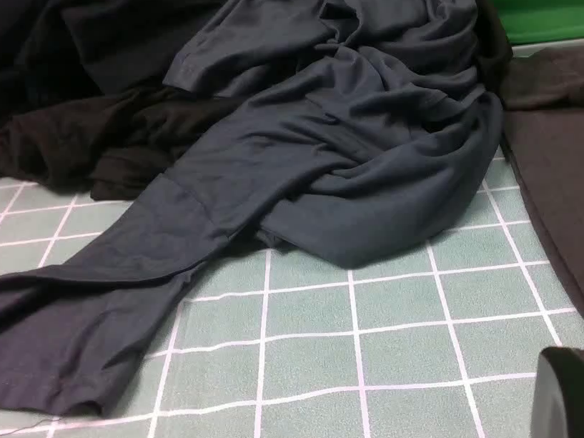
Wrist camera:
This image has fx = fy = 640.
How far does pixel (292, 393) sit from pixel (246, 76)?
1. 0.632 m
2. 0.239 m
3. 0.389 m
2.
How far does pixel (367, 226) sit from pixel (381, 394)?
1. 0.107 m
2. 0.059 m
1.
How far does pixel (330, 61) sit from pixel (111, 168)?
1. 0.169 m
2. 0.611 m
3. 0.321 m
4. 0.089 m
1.
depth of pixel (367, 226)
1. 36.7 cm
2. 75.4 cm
1.
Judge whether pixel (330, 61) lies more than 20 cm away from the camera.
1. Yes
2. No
1.
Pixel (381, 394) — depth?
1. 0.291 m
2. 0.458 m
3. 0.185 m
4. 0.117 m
1.
